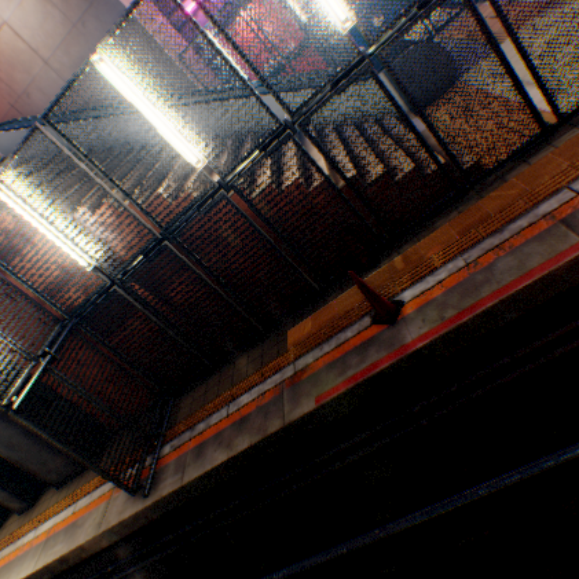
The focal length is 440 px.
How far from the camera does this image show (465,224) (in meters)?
6.20

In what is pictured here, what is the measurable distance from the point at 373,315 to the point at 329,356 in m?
0.84

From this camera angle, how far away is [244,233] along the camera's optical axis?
678cm

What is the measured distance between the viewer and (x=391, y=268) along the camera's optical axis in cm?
668

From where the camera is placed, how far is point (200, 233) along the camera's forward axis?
23.1ft

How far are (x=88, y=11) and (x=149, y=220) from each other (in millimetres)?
9619

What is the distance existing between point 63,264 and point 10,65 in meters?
9.97

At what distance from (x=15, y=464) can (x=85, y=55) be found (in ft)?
38.2

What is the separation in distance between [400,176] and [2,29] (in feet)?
43.9

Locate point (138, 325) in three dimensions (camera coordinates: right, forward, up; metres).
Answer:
(-2.71, 7.66, -0.63)

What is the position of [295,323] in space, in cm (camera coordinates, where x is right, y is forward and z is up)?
(6, 750, -57)

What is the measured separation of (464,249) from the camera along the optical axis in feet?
19.2

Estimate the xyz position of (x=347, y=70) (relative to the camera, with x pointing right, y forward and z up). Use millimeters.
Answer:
(736, 5712, 2862)

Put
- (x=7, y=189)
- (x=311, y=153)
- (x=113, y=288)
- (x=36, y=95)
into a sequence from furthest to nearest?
1. (x=36, y=95)
2. (x=311, y=153)
3. (x=113, y=288)
4. (x=7, y=189)

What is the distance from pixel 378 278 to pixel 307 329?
1376mm

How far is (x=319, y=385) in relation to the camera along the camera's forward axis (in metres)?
5.99

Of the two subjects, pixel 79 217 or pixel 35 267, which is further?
pixel 35 267

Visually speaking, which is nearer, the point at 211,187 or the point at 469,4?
the point at 469,4

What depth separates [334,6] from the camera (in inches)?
201

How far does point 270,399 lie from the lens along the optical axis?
6529 mm

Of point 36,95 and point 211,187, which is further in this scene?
point 36,95

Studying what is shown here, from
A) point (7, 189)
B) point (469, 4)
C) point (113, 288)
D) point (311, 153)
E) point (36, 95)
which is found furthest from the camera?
point (36, 95)

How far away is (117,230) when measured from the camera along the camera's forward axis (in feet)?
21.9
